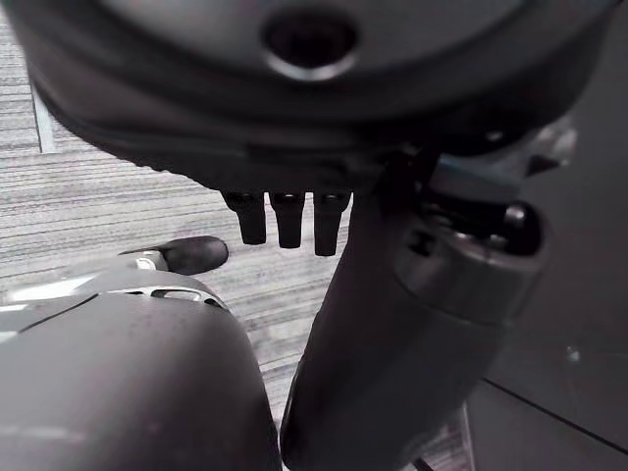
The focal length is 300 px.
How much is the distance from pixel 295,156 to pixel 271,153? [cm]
0.5
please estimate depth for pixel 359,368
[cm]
8.2
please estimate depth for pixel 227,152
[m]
0.063
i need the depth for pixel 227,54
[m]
0.042
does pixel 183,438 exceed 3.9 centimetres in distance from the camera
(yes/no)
yes
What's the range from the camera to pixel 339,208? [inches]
5.2
